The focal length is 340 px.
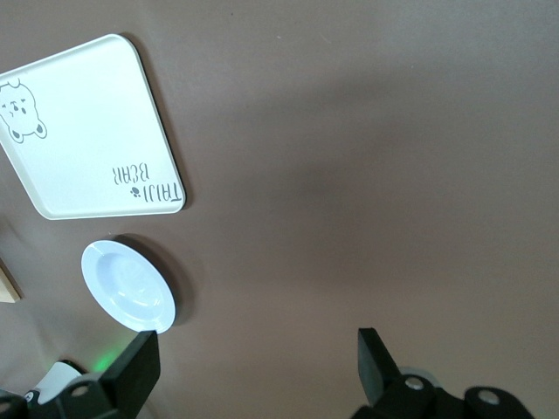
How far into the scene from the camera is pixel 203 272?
59.8 centimetres

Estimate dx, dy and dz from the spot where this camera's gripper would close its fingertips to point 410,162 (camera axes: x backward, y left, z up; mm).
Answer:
(-226, -160, 115)

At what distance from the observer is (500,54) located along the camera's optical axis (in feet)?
1.043

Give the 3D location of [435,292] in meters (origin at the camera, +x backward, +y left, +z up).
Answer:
(-0.449, -0.205, -0.110)

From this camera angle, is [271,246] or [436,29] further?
[271,246]

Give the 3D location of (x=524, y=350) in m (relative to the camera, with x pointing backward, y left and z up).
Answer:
(-0.438, -0.318, -0.183)

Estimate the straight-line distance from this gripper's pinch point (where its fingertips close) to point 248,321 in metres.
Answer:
0.470

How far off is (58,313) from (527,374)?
1.000 metres

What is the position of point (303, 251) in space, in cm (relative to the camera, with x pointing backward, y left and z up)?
(-50.0, -3.2, -6.0)

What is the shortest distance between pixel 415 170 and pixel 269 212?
0.206 m

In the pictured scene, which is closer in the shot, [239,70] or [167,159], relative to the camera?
[239,70]

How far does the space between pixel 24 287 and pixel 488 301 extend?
1.044m

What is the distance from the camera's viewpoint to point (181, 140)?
1.623 feet

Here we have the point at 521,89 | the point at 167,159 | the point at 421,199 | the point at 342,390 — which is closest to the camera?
the point at 521,89

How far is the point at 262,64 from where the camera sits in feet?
1.326

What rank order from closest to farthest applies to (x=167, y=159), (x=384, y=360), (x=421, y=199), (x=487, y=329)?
(x=384, y=360) < (x=421, y=199) < (x=487, y=329) < (x=167, y=159)

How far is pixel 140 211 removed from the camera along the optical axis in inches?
22.90

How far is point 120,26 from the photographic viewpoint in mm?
451

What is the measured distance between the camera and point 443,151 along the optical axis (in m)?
0.372

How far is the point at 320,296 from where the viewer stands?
52.4 cm

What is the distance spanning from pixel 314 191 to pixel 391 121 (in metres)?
0.131

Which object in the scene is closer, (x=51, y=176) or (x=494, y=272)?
(x=494, y=272)

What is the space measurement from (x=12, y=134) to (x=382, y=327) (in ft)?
2.396

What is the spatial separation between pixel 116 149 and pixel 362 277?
432mm

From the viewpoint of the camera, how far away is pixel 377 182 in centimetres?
41.5

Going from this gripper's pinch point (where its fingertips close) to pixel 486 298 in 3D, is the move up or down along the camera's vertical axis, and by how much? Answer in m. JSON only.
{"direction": "down", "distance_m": 0.051}

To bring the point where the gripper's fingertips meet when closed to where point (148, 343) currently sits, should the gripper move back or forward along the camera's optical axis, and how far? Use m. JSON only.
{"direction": "back", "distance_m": 0.027}
